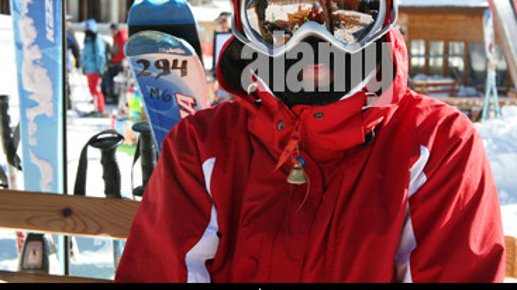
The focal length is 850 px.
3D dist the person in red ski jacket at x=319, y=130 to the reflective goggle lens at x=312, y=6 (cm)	15.6
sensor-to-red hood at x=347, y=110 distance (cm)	94.3
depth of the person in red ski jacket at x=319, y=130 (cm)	94.6
